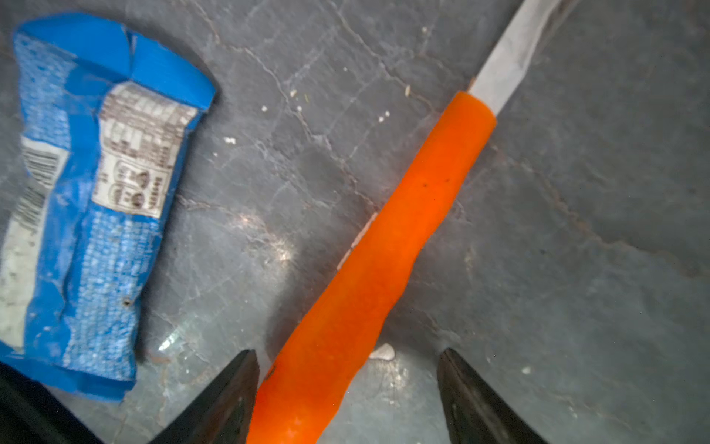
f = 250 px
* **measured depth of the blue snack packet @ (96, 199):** 8.2 centimetres
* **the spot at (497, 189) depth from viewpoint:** 8.7 centimetres
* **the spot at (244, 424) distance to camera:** 8.4 centimetres
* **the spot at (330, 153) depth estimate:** 9.0 centimetres
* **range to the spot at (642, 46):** 7.6 centimetres
